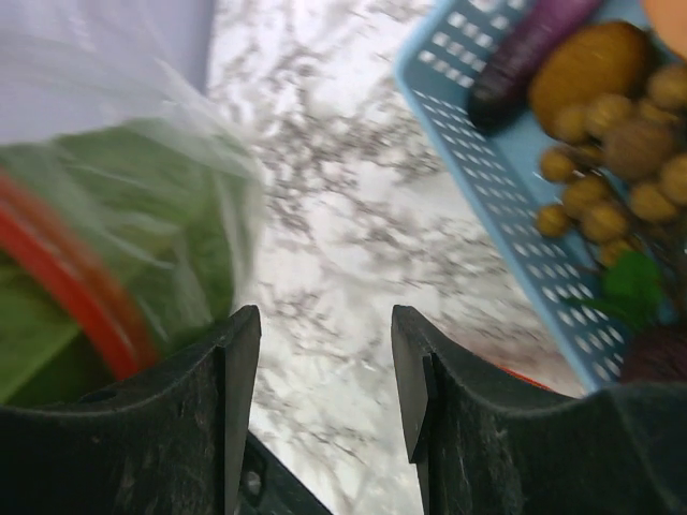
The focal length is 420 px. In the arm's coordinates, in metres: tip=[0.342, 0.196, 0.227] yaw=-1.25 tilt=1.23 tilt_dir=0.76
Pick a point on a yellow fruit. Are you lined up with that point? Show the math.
Yellow fruit: pixel (609, 58)
Where the gripper would land, going straight down: (566, 312)
Error right in the picture ≈ 0.054 m
Error up in the picture ≈ 0.138 m
Picture right, in the arm's axes = (cos(yaw), sin(yaw)) = (cos(-1.25), sin(-1.25)) = (0.315, -0.949)
Picture up, in the arm's axes = (-sin(yaw), cos(yaw)) = (0.949, 0.315)
Move = error right * picture right + error up * picture up = 0.054 * (0.315, -0.949) + 0.138 * (0.949, 0.315) = (0.148, -0.008) m
New position = tip + move = (0.342, 0.196) + (0.148, -0.008) = (0.490, 0.188) m
Length of the move = sqrt(0.148^2 + (-0.008)^2) = 0.148 m
Lined up (within 0.02 m)? 0.148 >= 0.02, so no
